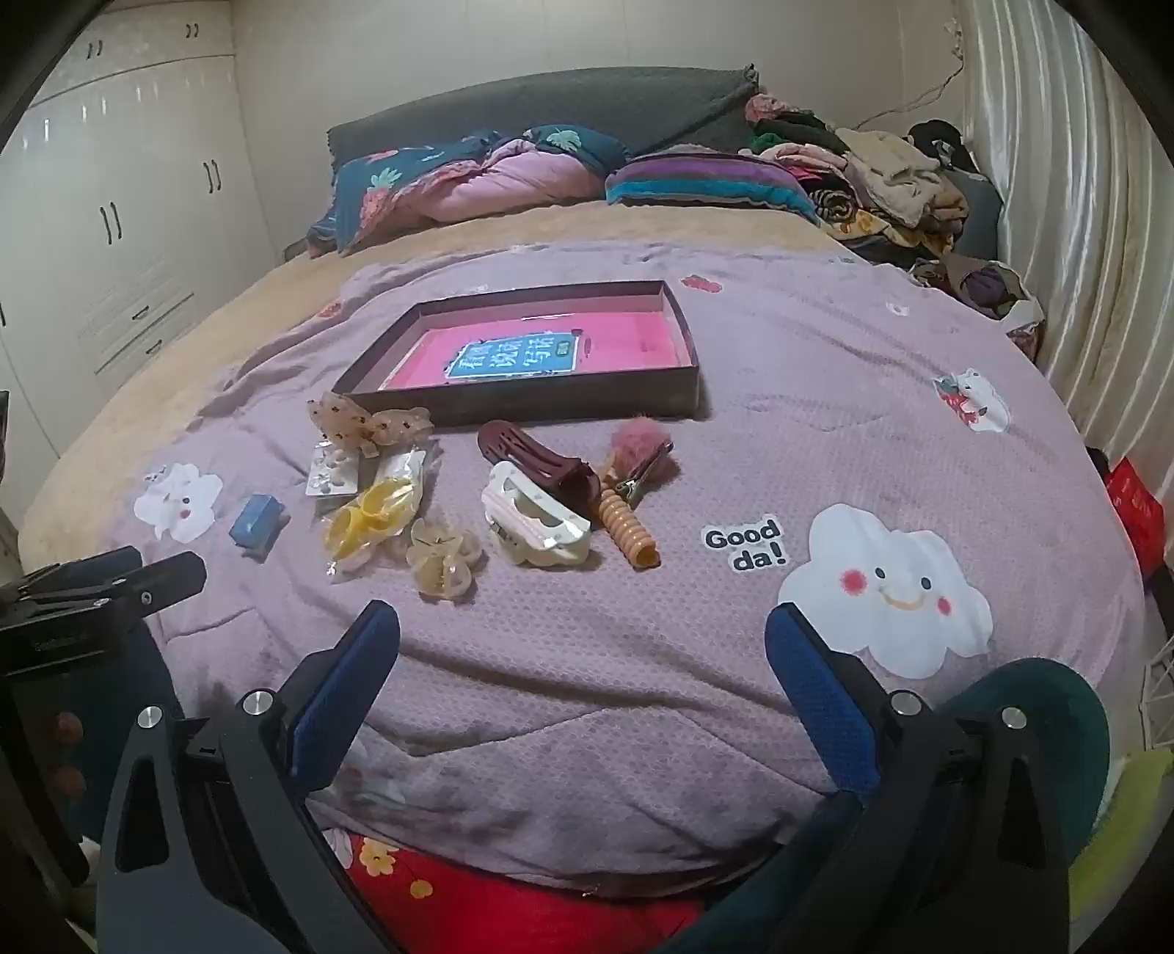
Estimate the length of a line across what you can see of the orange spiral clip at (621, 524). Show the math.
Actual size ≈ 5.4 cm
Edge pixels: (600, 495), (654, 568)
Size in pixels = √((654 − 600)² + (568 − 495)²) = 91 px
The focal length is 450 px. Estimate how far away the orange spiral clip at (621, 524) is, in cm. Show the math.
Depth = focal length × actual size / size in pixels = 450 × 5.4 / 91 = 26.7 cm
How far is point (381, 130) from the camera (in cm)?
160.7
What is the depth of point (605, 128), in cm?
159.8
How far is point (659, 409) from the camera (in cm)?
33.1
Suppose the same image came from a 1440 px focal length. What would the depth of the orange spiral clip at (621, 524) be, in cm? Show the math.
Depth = focal length × actual size / size in pixels = 1440 × 5.4 / 91 = 85.5 cm
